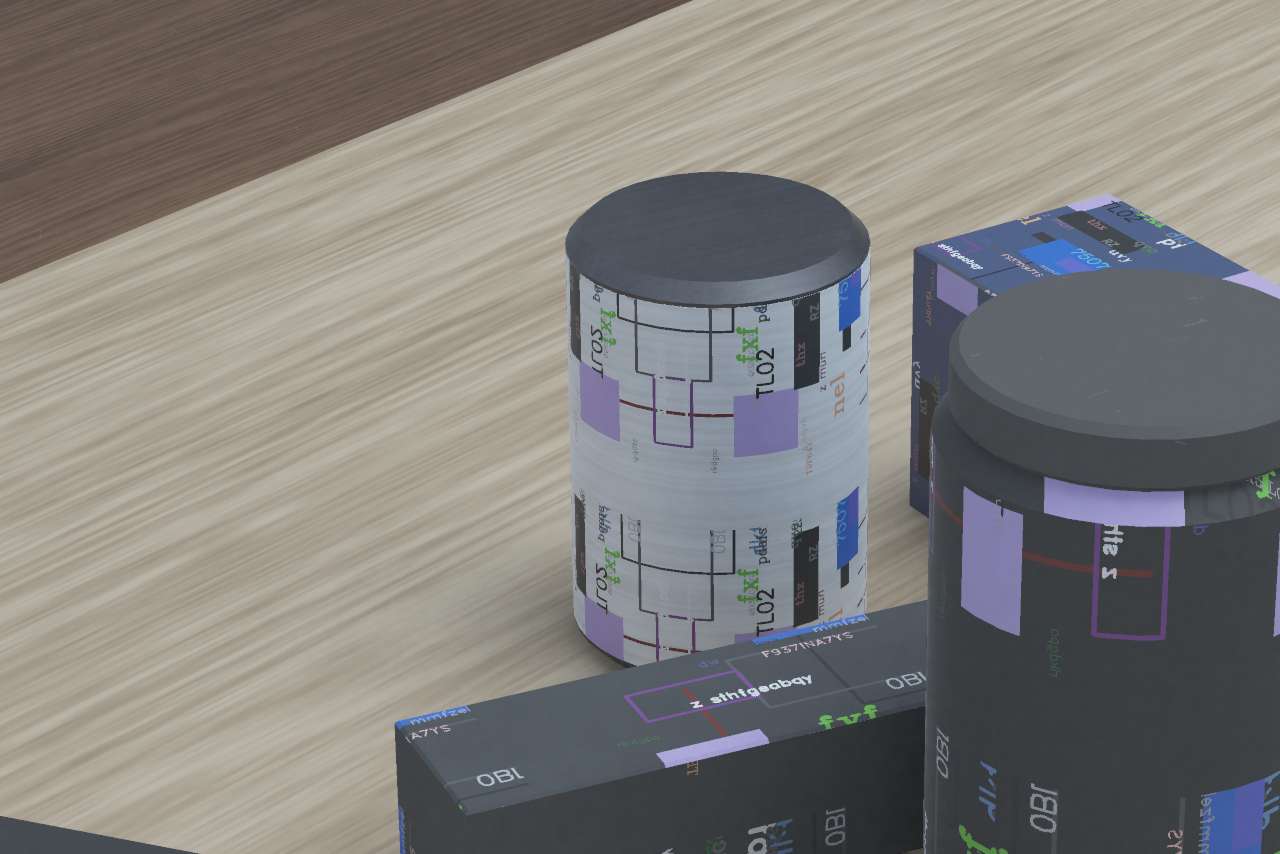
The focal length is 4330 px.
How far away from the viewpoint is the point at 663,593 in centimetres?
105.6

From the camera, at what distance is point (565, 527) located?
114.6cm

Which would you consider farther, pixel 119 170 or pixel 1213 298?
pixel 119 170

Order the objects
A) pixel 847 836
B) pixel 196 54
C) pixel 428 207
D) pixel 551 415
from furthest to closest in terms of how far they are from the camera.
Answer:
pixel 196 54
pixel 428 207
pixel 551 415
pixel 847 836

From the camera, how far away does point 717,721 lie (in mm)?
977

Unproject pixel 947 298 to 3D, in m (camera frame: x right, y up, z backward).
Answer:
(0.079, 0.033, -1.111)

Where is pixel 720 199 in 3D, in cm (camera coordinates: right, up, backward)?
(2.0, 5.6, -106.3)

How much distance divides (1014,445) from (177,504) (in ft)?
1.11

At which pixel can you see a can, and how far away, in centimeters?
(716,413), 103.1 centimeters

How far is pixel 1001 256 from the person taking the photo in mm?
1113

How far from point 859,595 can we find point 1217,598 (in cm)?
20.3

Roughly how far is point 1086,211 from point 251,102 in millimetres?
1916

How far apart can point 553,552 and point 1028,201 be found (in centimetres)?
26.6

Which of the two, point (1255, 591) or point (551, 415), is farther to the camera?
point (551, 415)

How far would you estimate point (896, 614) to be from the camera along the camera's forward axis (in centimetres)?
102.0

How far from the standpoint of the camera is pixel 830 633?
1.01 meters

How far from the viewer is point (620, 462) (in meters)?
1.05

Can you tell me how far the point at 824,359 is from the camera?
103.6 centimetres
